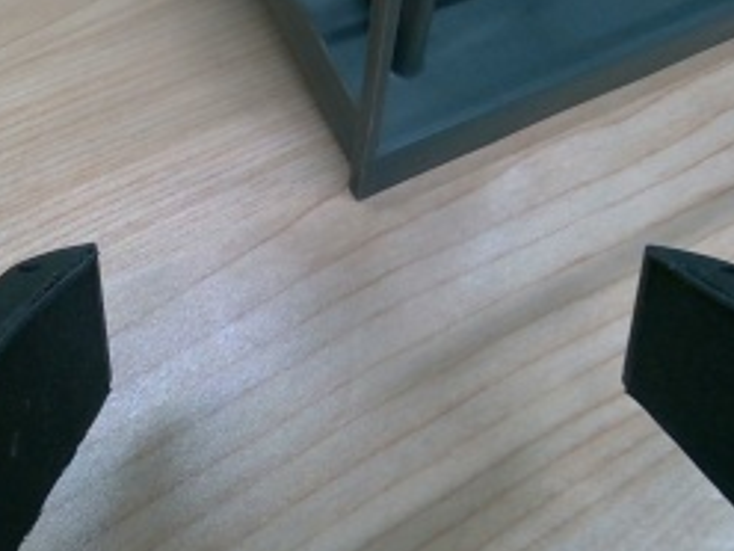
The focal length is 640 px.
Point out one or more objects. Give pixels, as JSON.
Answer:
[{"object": "dark wire basket", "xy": [445, 111]}]

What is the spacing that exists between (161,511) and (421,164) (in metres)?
0.088

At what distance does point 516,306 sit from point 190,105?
87 mm

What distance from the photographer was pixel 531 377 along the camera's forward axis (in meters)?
0.128

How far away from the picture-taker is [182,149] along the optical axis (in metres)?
0.142

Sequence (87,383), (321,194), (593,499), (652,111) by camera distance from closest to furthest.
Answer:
1. (87,383)
2. (593,499)
3. (321,194)
4. (652,111)

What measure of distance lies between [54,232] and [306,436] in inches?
2.64

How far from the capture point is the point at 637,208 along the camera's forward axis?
0.499ft

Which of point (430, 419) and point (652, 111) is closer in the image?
point (430, 419)

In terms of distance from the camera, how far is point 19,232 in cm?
12.7

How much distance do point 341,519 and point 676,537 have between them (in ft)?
0.188

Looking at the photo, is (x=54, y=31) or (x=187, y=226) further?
(x=54, y=31)

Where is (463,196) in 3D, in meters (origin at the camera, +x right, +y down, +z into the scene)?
(0.021, -0.018, 0.147)

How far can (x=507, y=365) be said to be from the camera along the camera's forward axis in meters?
0.129

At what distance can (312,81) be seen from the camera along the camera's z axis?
0.146 m

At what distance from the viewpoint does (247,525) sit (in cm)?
10.8

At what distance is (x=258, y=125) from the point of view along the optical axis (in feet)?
0.487

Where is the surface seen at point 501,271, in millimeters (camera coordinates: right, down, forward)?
(28, -1, 139)
